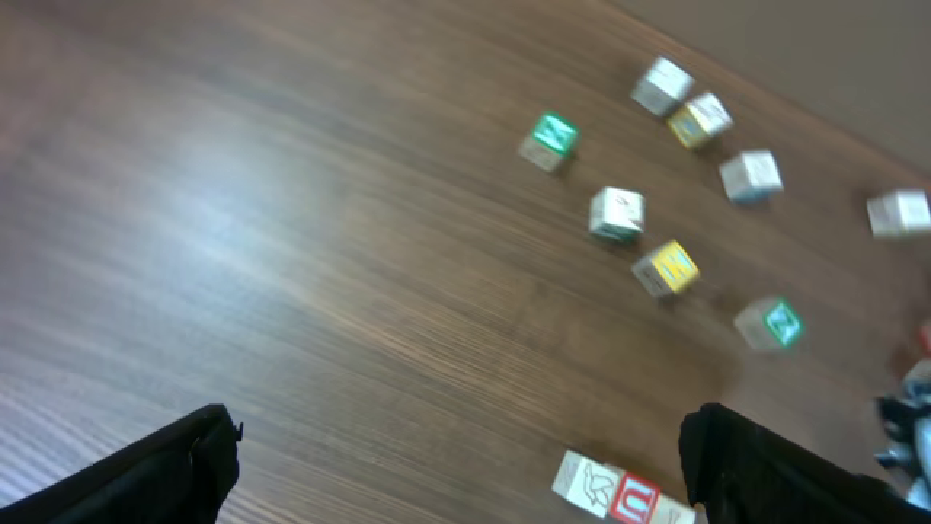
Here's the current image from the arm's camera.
On a centred gripper, which side is a bumper pad against the pale cube near <664, 86> least needed, right or left?
Left

Hit the pale cube near <664, 86> sideways toward the farthest side edge of the frame. Which way is that, left or right?
Left

